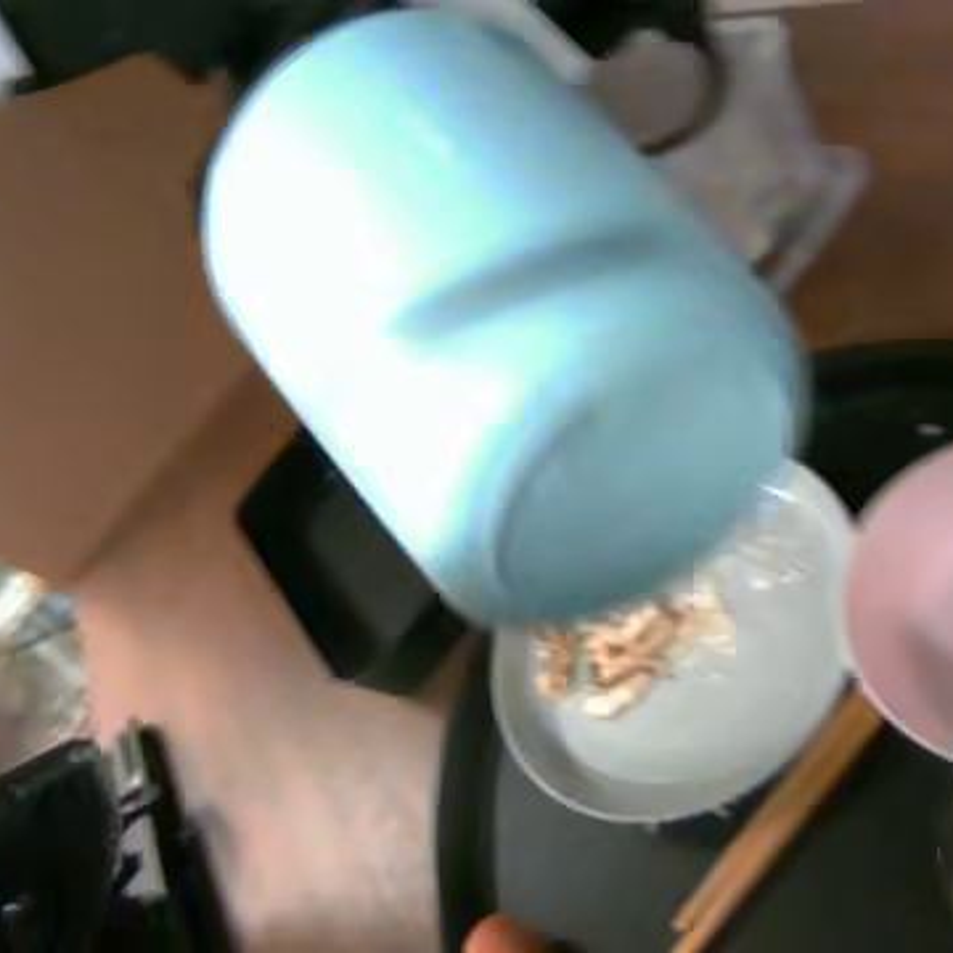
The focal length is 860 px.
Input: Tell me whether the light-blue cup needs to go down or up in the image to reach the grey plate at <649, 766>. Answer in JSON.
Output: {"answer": "down"}
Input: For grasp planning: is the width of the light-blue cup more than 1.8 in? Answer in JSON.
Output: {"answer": true}
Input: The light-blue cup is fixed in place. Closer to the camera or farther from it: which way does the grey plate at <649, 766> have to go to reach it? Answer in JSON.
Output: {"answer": "closer"}
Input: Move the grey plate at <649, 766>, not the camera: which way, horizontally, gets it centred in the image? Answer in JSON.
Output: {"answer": "left"}
